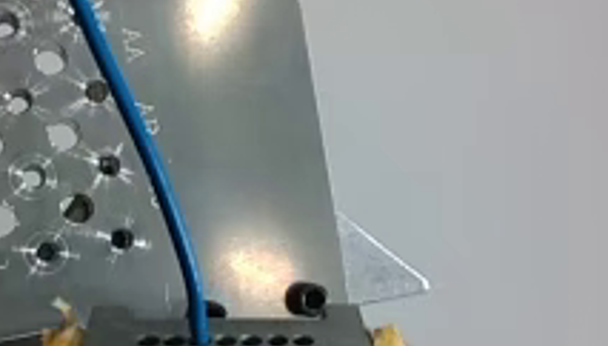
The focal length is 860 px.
Distance between the spot at pixel (121, 184) and the spot at pixel (309, 101) please
(A) 0.042 m
(B) 0.030 m
(C) 0.059 m
Answer:
C
quick check: the spot at pixel (44, 81) or the spot at pixel (341, 64) closer to cam?
(A) the spot at pixel (44, 81)
(B) the spot at pixel (341, 64)
Answer:
A
If I'm looking through this camera, how far away is the spot at pixel (121, 184)?
(A) 0.140 m
(B) 0.227 m
Answer:
B
need distance the spot at pixel (78, 207) to the spot at pixel (341, 64)
(A) 0.103 m
(B) 0.208 m
(C) 0.146 m
Answer:
A
For the log: distance between the spot at pixel (44, 81) and the spot at pixel (189, 72)?
(A) 0.040 m
(B) 0.018 m
Answer:
A
Find the depth of the spot at pixel (189, 72).
(A) 0.237 m
(B) 0.438 m
Answer:
A
